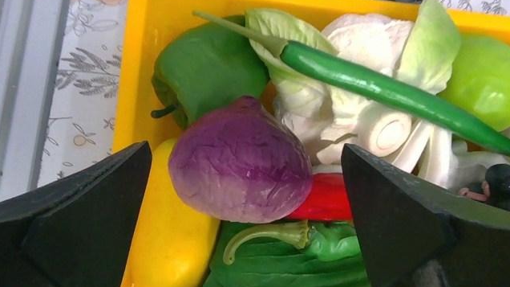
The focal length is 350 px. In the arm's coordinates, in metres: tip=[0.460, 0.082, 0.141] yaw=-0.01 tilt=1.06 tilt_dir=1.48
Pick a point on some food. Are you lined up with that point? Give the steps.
Food: at (239, 161)
Spot straight below the gripper: (243, 152)
Offset right in the picture ≈ -0.001 m
Offset up in the picture ≈ -0.004 m
Picture right, in the arm's axes = (cos(yaw), sin(yaw)) = (cos(-0.01), sin(-0.01)) = (1.000, -0.010)
Picture up, in the arm's axes = (-sin(yaw), cos(yaw)) = (0.010, 1.000)
Move = offset right × picture right + offset up × picture up = -0.001 × (1.000, -0.010) + (-0.004) × (0.010, 1.000) = (-0.001, -0.004) m
Target = tip + move = (0.460, 0.082) + (-0.001, -0.004) = (0.459, 0.078) m
Length of the move = √((-0.001)² + (-0.004)²) = 0.004 m
Lined up (within 0.02 m)? 0.004 < 0.02, so yes
